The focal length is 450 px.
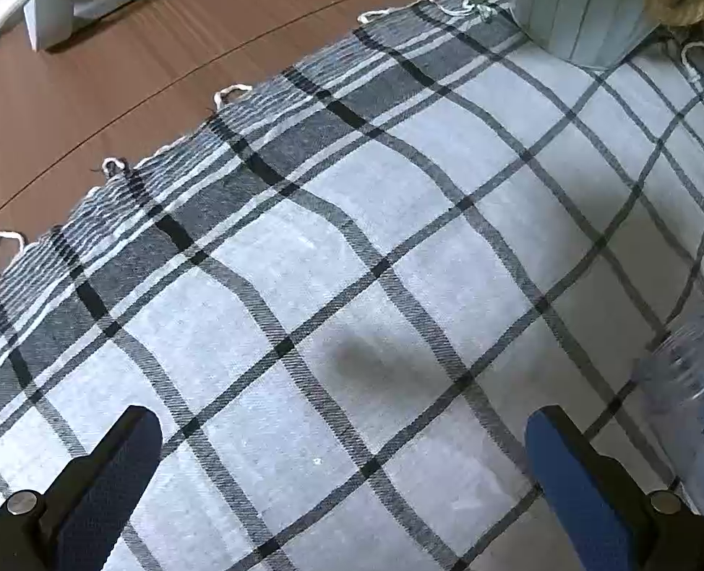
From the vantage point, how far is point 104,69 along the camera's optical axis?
0.24m

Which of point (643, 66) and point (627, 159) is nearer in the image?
point (627, 159)

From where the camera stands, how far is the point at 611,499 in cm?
6.6

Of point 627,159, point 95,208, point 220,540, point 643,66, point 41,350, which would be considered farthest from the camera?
point 643,66

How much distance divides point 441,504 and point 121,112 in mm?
268

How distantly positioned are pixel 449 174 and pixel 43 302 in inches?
8.34

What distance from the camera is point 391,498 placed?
0.531ft

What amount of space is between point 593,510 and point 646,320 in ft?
0.53

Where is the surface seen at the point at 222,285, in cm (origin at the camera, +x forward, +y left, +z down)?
(18.7, 5.6, 0.0)

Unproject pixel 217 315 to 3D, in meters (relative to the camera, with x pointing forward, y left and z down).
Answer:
(0.183, 0.057, 0.013)

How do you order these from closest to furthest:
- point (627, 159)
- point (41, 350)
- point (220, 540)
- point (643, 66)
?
point (220, 540) → point (41, 350) → point (627, 159) → point (643, 66)

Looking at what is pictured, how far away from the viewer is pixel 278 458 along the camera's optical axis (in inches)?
6.51

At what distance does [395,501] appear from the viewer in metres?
0.16

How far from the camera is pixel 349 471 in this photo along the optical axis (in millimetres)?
165

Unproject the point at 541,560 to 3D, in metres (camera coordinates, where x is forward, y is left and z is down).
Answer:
(0.153, -0.083, 0.119)

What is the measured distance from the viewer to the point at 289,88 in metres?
0.23

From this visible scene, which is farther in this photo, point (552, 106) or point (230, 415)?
point (552, 106)

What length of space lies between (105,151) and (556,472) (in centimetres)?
25.6

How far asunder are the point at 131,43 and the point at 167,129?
9.9cm

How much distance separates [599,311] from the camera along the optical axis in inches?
7.50

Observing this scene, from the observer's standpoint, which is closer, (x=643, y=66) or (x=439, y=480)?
(x=439, y=480)

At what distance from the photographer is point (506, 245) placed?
19.9 cm

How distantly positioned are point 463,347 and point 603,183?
0.13 metres
